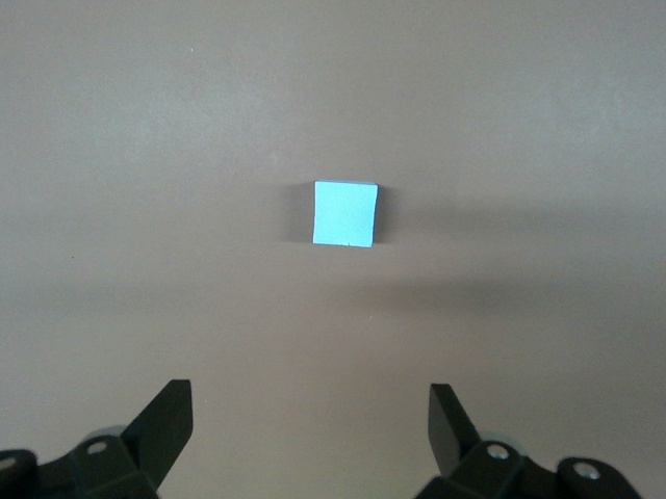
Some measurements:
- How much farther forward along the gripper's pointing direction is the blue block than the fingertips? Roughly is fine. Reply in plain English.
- Around 23 centimeters to go.
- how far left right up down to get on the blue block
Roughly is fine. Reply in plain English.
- 2 centimeters right and 9 centimeters up, then it's aligned.
